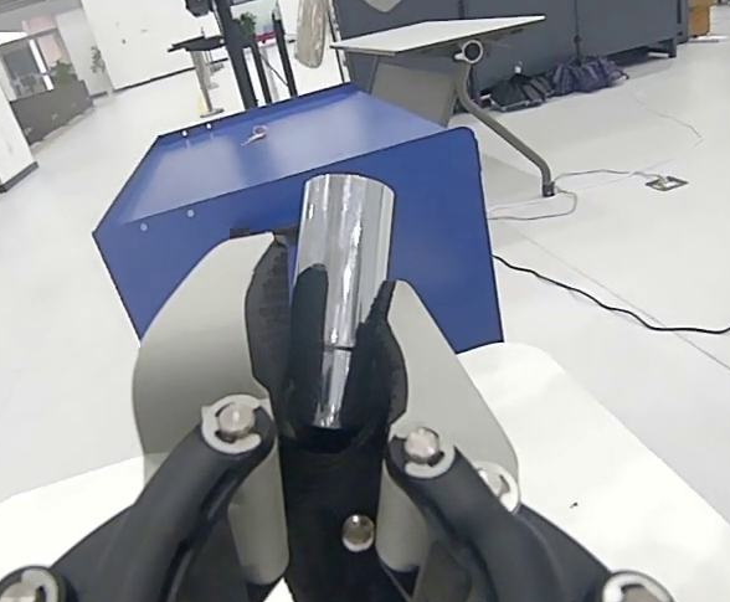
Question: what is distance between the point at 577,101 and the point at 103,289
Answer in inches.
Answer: 120.4 in.

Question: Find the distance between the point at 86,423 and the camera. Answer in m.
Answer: 1.776 m.

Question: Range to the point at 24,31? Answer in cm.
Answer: 645.4 cm.

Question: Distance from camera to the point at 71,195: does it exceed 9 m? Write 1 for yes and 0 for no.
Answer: 0

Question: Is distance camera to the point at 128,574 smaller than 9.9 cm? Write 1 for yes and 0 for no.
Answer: 1

